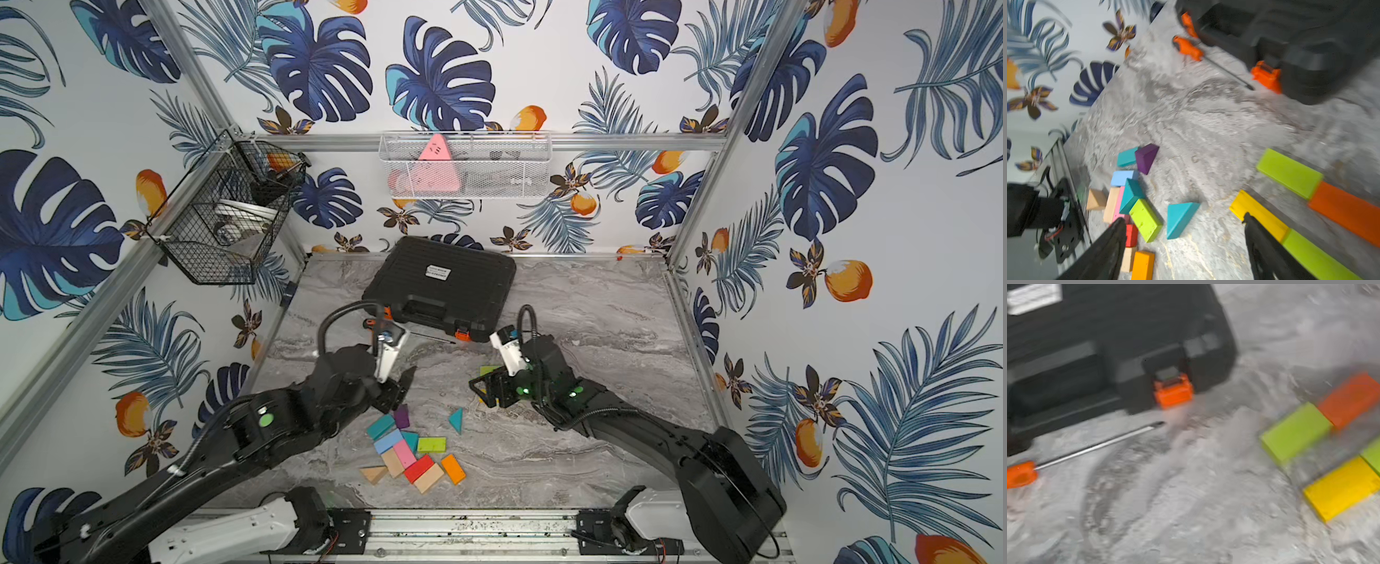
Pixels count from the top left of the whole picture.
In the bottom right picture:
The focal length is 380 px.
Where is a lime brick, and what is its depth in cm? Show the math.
Position in the image: (1296, 431)
Endpoints: (1269, 454), (1322, 414)
Span in pixels = sqrt((1322 - 1269)^2 + (454 - 414)^2) = 66 px
Physical span: about 6.4 cm
Distance from the camera = focal length * physical span / span in pixels = 380 * 6.4 / 66 = 36.8 cm
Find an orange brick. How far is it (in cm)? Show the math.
Position in the image: (1350, 400)
Endpoints: (1326, 418), (1376, 381)
Span in pixels = sqrt((1376 - 1326)^2 + (418 - 381)^2) = 62 px
Physical span: about 6.0 cm
Distance from the camera = focal length * physical span / span in pixels = 380 * 6.0 / 62 = 36.8 cm
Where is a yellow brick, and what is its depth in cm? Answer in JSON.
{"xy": [1342, 488], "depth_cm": 33.4}
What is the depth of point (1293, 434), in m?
0.367
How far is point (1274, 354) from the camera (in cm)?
43.0
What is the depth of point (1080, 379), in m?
0.412
